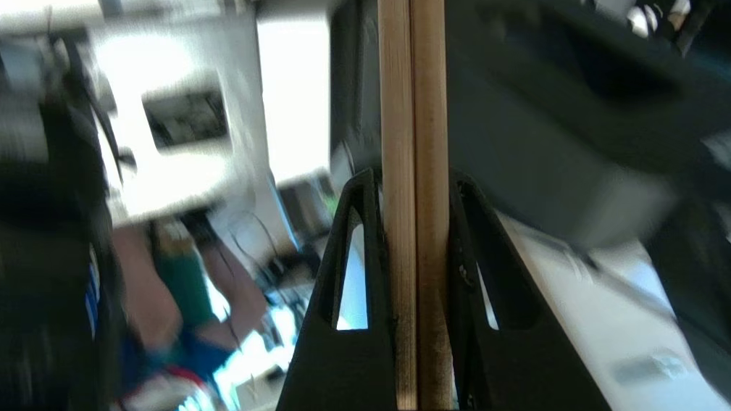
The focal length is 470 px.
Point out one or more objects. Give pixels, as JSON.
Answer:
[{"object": "thin light wooden chopsticks", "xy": [412, 157]}]

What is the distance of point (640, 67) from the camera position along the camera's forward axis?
0.941ft

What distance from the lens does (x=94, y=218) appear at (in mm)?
246

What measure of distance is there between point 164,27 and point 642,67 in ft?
0.964

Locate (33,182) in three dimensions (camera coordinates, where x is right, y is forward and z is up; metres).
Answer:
(-0.172, 0.240, 0.012)

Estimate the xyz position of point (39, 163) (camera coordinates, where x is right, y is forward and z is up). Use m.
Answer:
(-0.173, 0.246, 0.022)

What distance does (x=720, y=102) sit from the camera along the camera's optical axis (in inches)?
10.29

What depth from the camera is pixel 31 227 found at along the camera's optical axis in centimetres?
22.8

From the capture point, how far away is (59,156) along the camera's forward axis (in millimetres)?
254

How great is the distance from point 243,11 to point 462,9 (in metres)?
0.147

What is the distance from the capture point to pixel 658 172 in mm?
231

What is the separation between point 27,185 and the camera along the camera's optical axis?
238 mm

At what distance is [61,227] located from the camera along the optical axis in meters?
0.233
